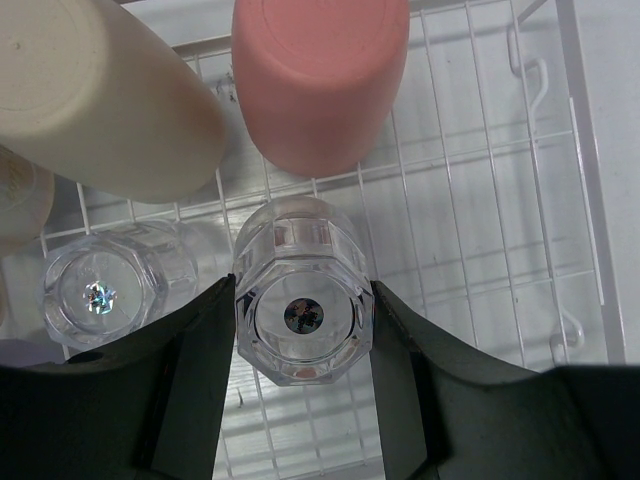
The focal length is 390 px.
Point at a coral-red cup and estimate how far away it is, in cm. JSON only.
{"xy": [320, 80], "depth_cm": 11.8}
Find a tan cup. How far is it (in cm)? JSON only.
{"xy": [101, 100], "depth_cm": 11.7}
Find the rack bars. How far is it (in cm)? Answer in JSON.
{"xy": [494, 200], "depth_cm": 27.5}
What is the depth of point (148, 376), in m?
0.07
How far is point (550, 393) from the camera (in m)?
0.04
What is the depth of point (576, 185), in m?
0.28
